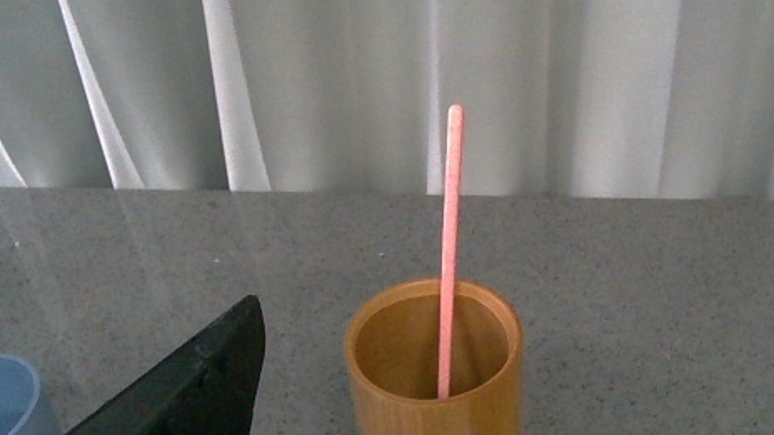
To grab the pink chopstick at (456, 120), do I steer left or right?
Left.
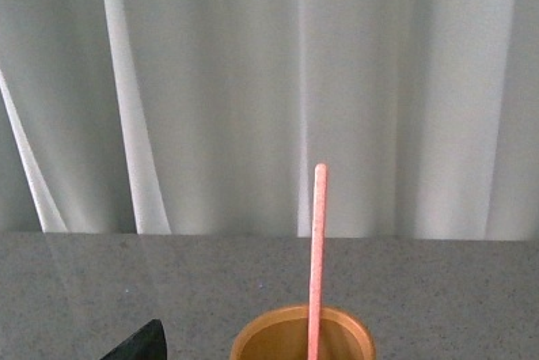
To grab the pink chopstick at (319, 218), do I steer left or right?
Left.
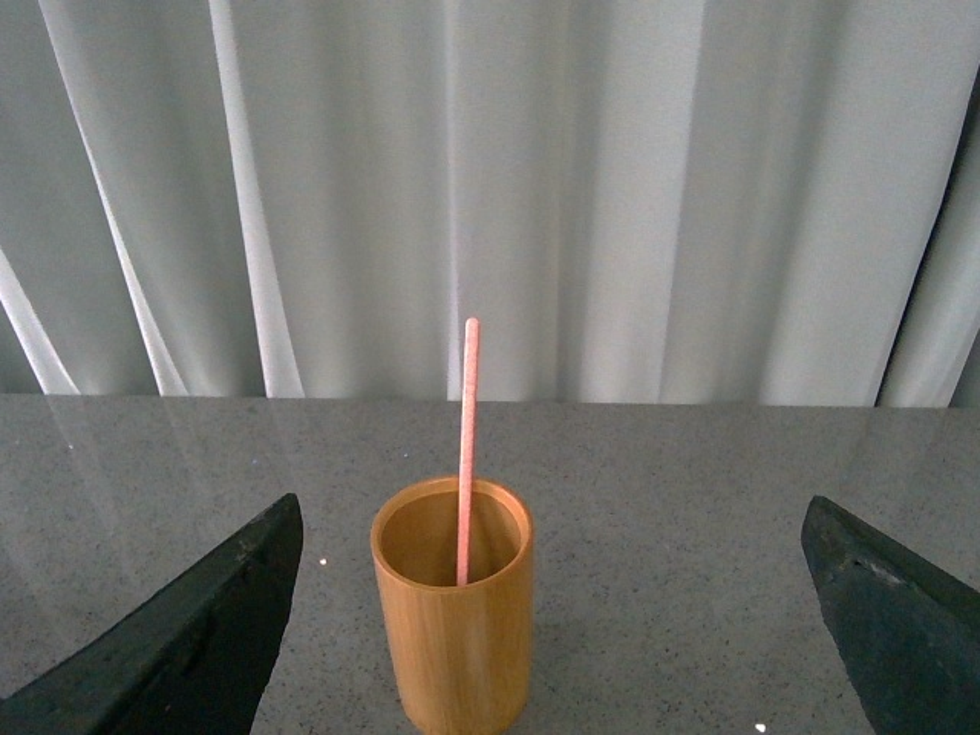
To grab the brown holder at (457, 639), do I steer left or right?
Left.
